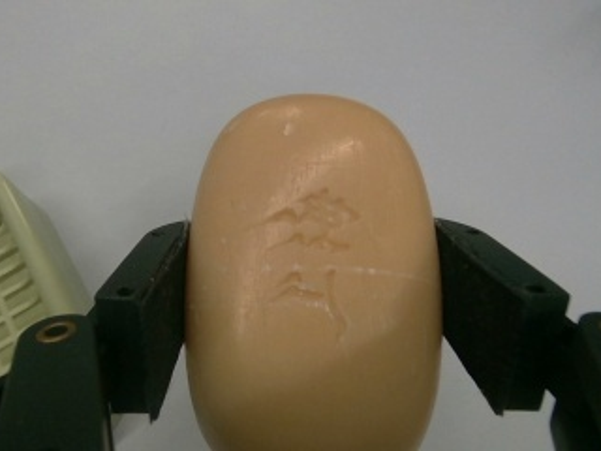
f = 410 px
Question: Estimate the true distance between point (32, 87) and point (446, 21).
Answer: approx. 26.0 cm

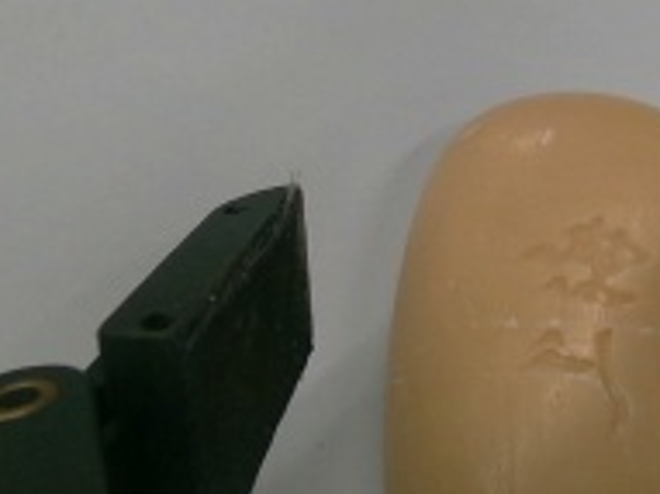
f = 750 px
Question: Estimate the true distance between point (419, 481) and point (171, 143).
Answer: approx. 8.8 cm

